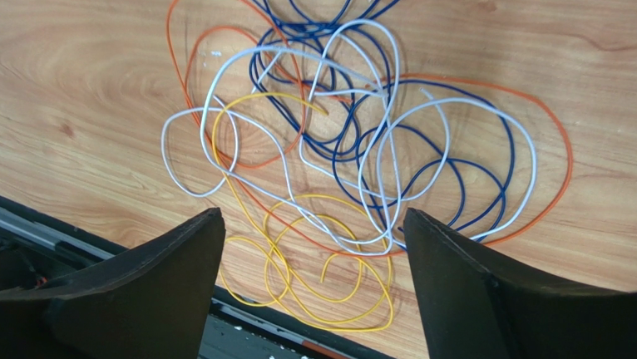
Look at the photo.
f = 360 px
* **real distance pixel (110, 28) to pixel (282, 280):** 0.251 meters
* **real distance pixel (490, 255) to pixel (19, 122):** 0.460 meters
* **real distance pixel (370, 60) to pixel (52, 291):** 0.194 meters
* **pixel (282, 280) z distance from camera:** 0.308 meters
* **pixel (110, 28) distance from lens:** 0.283 meters
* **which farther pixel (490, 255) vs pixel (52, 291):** pixel (490, 255)
